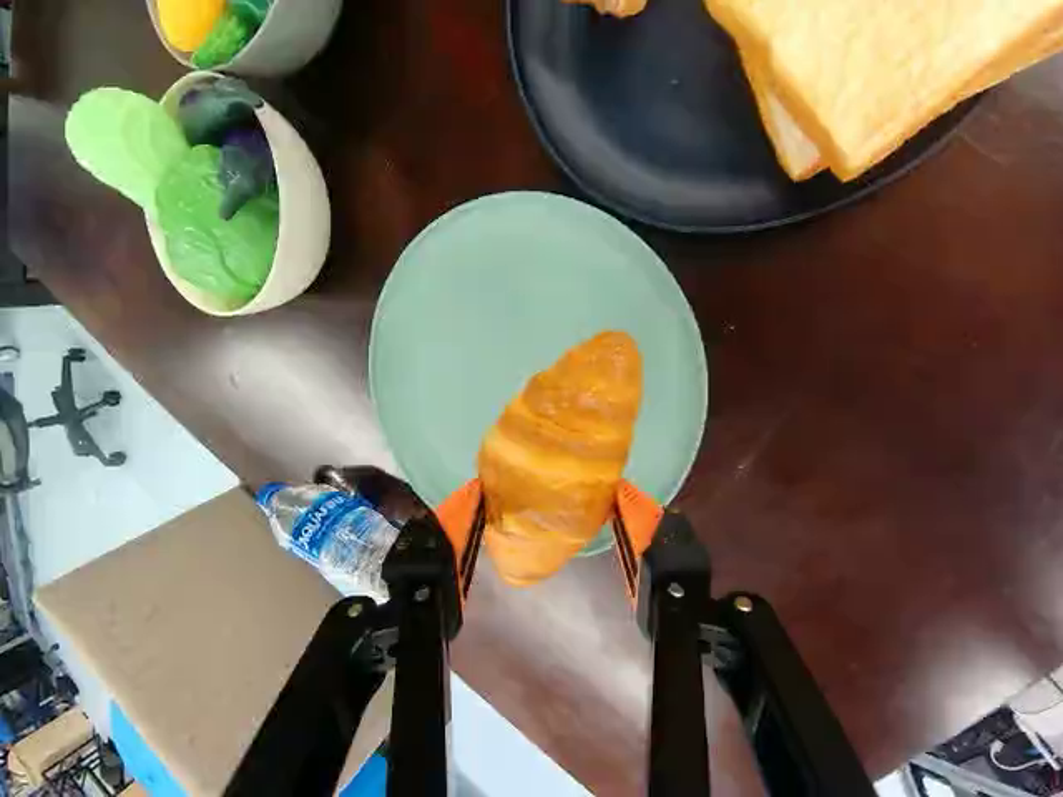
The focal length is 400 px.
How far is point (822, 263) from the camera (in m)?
0.214
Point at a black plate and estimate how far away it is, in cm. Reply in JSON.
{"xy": [656, 185], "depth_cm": 22.7}
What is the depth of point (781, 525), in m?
0.251
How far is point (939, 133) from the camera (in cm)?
17.1
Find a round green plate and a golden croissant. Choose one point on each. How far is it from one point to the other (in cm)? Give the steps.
Round green plate: at (450, 332), depth ≈ 29.9 cm
Golden croissant: at (565, 450), depth ≈ 16.0 cm
Difference across the image ≈ 11.0 cm
Depth difference = 29.9 - 16.0 = 13.9 cm
Total distance = √(difference across the image² + depth difference²) = √(11.0² + 13.9²) = 17.7 cm
